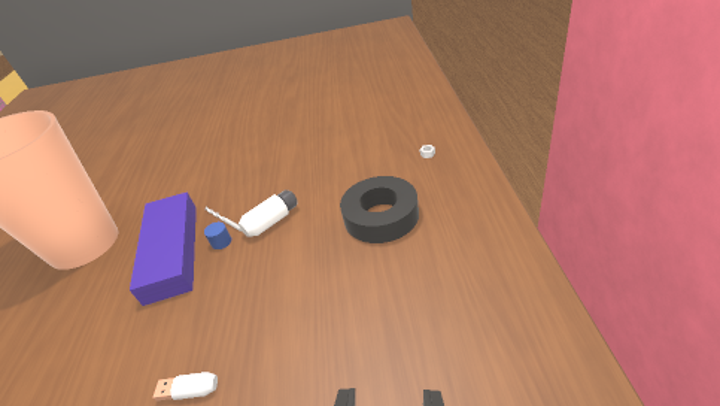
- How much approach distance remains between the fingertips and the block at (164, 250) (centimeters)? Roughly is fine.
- 20 cm.
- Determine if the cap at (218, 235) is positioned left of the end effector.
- Yes.
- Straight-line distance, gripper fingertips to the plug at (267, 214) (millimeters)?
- 251 mm.
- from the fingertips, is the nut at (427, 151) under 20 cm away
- No.
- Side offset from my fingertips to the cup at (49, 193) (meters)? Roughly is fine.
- 0.26 m to the left.
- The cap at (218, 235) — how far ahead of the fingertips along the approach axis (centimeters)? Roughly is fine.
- 21 cm.
